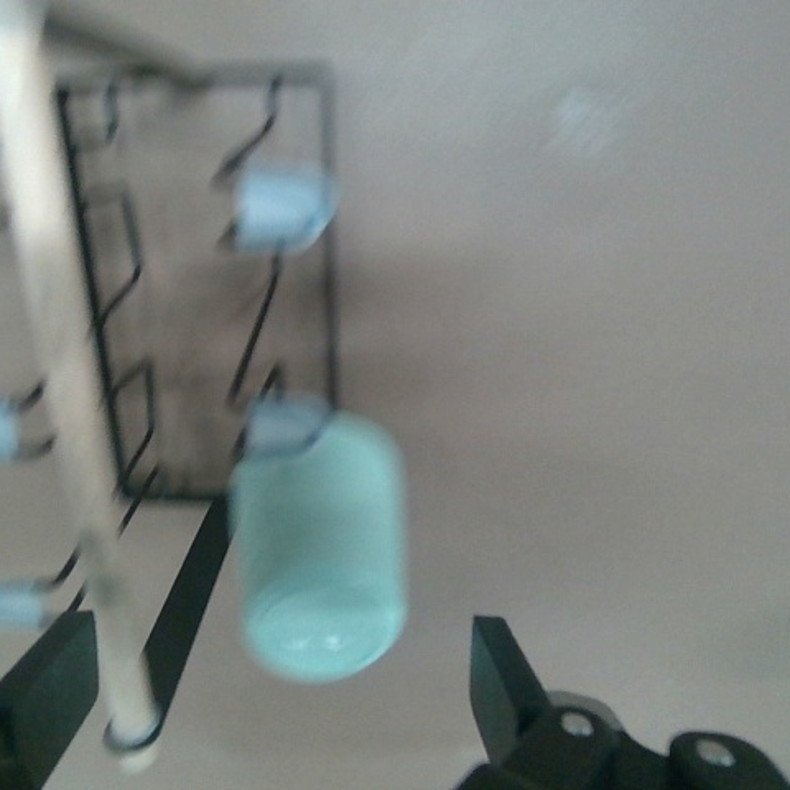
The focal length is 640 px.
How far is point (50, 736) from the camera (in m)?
0.125
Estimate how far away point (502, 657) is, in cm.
12.6
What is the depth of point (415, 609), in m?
0.406
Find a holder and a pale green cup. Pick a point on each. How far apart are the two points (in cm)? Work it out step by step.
Holder: pixel (295, 231), depth ≈ 18.3 cm
Pale green cup: pixel (315, 552), depth ≈ 21.3 cm
Difference across the image ≈ 10.0 cm
Depth difference = 21.3 - 18.3 = 3.0 cm
Total distance = √(difference across the image² + depth difference²) = √(10.0² + 3.0²) = 10.4 cm
